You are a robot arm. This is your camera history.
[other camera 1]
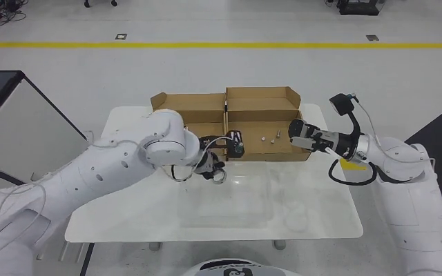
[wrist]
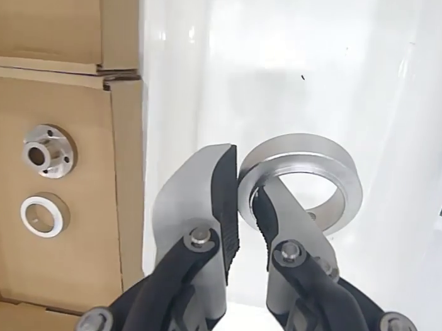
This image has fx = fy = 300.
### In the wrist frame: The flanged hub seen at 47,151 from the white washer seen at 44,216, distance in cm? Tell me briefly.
approx 9 centimeters

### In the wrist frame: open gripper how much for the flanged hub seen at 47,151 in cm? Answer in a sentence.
I'd put it at 6 centimeters.

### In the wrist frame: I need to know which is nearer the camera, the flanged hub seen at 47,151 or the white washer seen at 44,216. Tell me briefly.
The flanged hub.

